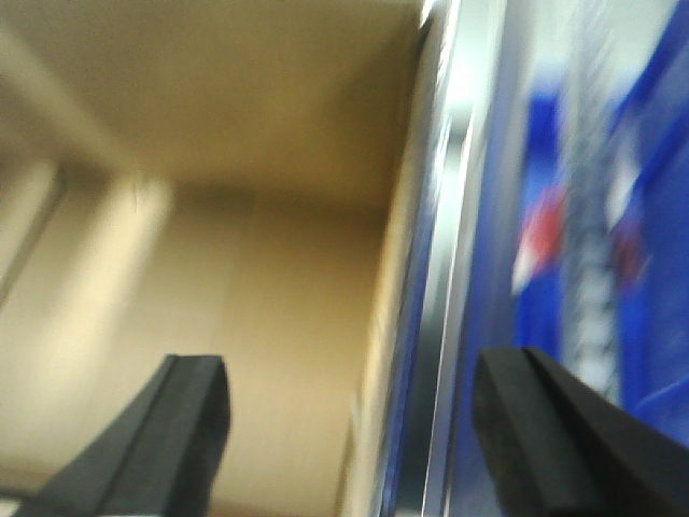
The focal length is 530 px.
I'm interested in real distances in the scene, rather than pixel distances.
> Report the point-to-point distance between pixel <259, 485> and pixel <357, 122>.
24.5 centimeters
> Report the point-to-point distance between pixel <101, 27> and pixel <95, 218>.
19.3 centimeters
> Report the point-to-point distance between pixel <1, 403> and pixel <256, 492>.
19.6 centimeters
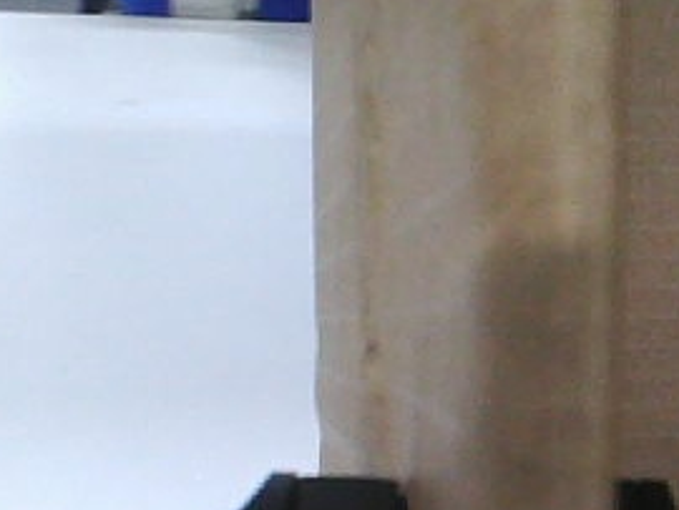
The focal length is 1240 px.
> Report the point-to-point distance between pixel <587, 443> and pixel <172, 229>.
55.0 centimeters
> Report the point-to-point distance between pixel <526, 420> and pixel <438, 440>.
2.1 centimeters
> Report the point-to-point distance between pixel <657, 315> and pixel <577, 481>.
24.8 centimeters
